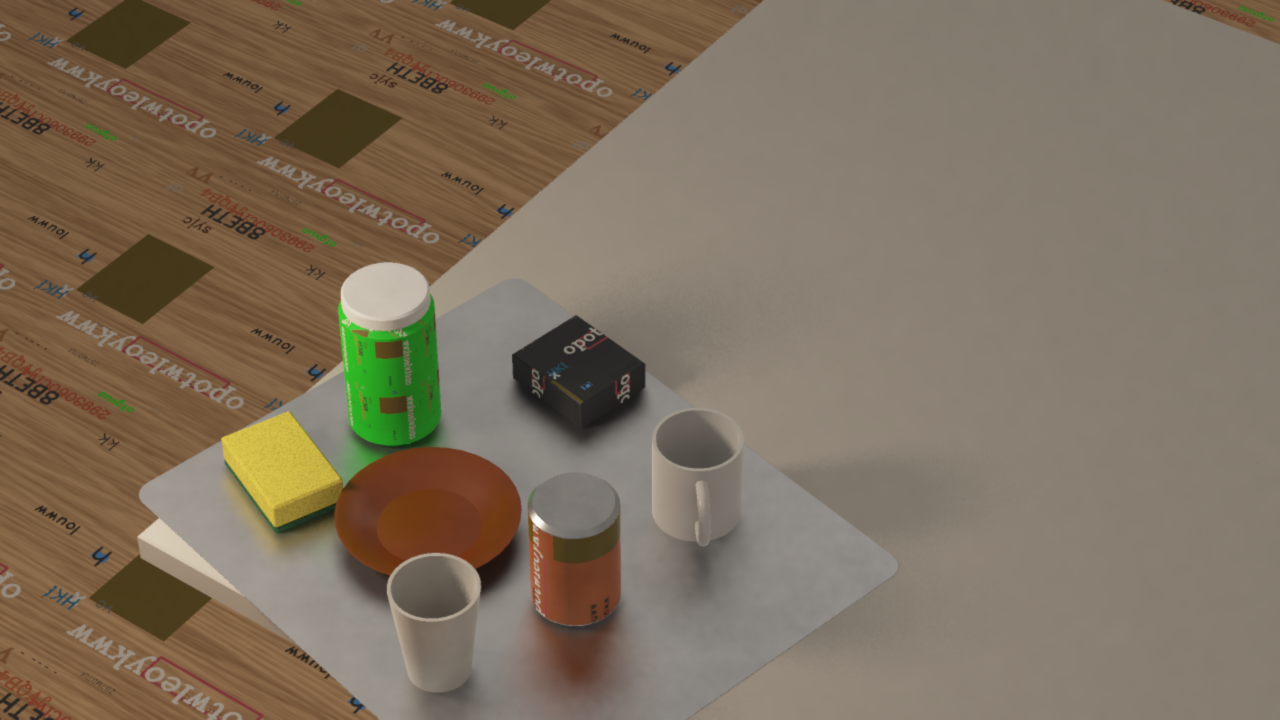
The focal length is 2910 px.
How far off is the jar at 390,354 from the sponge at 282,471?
0.14 metres
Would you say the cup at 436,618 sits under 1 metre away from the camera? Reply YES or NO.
NO
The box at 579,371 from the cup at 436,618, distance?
0.37 metres
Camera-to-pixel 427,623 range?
2.25 metres
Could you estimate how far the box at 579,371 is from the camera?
2.55 metres
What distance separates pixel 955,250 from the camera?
2.72 metres
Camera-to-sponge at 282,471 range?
2.46 metres
